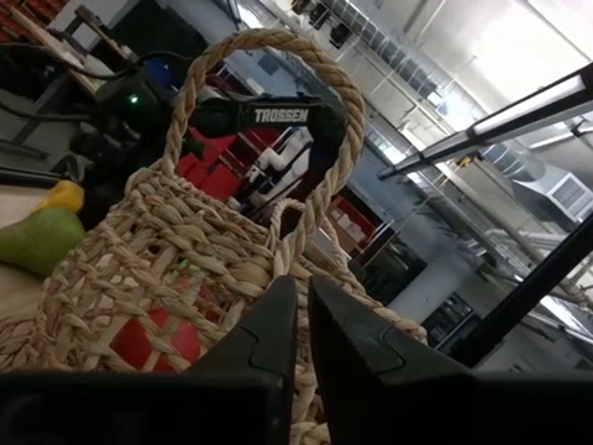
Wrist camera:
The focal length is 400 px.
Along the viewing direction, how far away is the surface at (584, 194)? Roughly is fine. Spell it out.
Two hundred sixty-eight centimetres.
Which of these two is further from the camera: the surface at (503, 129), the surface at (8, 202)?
The surface at (503, 129).
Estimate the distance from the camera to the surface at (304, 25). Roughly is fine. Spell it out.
Three hundred ninety-six centimetres.
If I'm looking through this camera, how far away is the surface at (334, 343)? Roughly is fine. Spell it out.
Eight centimetres.
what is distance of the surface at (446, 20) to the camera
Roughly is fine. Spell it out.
Three hundred one centimetres.
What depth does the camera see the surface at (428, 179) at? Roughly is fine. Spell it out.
Four hundred five centimetres.
